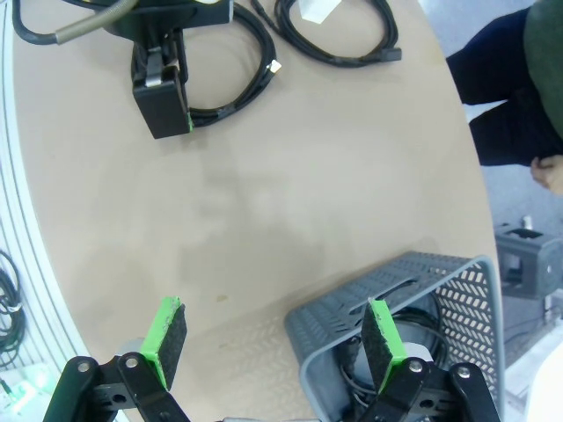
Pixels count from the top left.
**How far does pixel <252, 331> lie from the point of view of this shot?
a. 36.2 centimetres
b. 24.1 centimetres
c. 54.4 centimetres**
a. 36.2 centimetres

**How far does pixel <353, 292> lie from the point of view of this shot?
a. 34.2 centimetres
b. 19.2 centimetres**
a. 34.2 centimetres

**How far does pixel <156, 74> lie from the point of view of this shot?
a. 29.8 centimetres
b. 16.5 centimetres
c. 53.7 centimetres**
b. 16.5 centimetres

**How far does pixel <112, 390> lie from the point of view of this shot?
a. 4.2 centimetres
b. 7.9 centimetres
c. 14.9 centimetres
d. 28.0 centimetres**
b. 7.9 centimetres

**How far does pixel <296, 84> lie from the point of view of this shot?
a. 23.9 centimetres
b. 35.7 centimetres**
b. 35.7 centimetres

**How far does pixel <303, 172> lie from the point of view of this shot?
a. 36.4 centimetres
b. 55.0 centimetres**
a. 36.4 centimetres

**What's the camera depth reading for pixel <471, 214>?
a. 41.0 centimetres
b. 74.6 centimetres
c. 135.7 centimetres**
a. 41.0 centimetres

